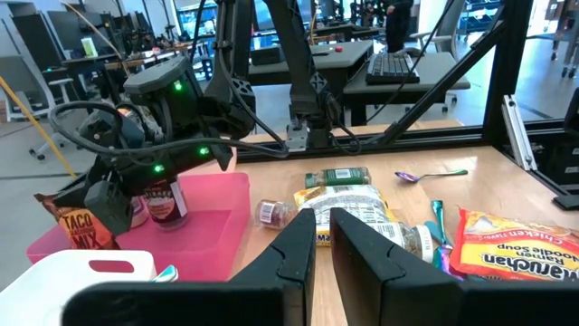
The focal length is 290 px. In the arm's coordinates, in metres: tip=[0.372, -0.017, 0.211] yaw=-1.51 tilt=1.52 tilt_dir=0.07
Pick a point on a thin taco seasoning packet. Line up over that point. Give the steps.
Thin taco seasoning packet: pixel (77, 229)
Going straight down, the gripper lands: below the image
Error right in the image ≈ -0.311 m
Error up in the image ≈ 0.226 m
Image right, in the arm's axes = (cos(yaw), sin(yaw)) = (cos(-1.51), sin(-1.51)) = (0.061, -0.998)
Image up, in the arm's axes = (-sin(yaw), cos(yaw)) = (0.998, 0.061)
Move = error right × image right + error up × image up = -0.311 × (0.061, -0.998) + 0.226 × (0.998, 0.061) = (0.207, 0.324) m
New position = tip + move = (0.372, -0.017) + (0.207, 0.324) = (0.579, 0.307) m
Distance to move = √(0.207² + 0.324²) = 0.384 m
Already lined up (within 0.02 m)? 0.384 ≥ 0.02, so no
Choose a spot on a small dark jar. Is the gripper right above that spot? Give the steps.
Small dark jar: pixel (163, 201)
Going straight down, the gripper lands: below the image
Error right in the image ≈ -0.224 m
Error up in the image ≈ 0.297 m
Image right, in the arm's axes = (cos(yaw), sin(yaw)) = (cos(-1.51), sin(-1.51)) = (0.061, -0.998)
Image up, in the arm's axes = (-sin(yaw), cos(yaw)) = (0.998, 0.061)
Move = error right × image right + error up × image up = -0.224 × (0.061, -0.998) + 0.297 × (0.998, 0.061) = (0.283, 0.242) m
New position = tip + move = (0.372, -0.017) + (0.283, 0.242) = (0.655, 0.225) m
Distance to move = √(0.283² + 0.242²) = 0.372 m
Lined up (within 0.02 m)? 0.372 ≥ 0.02, so no
